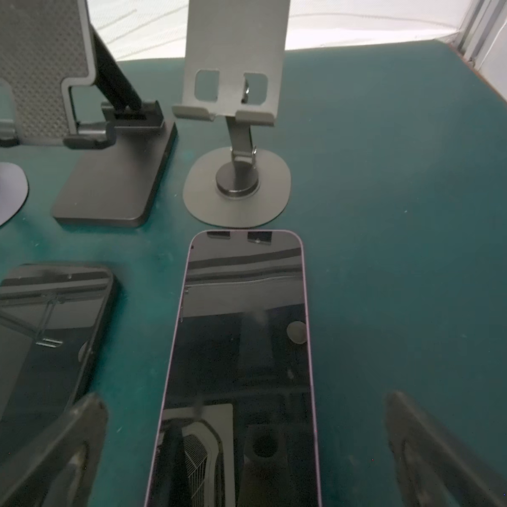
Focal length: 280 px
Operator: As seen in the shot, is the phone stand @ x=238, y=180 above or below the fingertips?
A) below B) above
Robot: B
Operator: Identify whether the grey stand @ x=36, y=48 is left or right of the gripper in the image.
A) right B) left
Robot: B
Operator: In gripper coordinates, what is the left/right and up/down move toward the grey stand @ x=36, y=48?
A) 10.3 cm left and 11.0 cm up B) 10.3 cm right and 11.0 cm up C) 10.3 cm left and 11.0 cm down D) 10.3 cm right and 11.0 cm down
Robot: A
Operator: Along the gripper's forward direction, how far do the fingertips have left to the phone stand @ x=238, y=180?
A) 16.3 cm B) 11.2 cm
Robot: A
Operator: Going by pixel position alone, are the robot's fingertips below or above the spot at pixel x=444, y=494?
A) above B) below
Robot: A
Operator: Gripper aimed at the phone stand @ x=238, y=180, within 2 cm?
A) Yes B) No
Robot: B
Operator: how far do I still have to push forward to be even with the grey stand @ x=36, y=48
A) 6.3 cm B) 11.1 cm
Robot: B
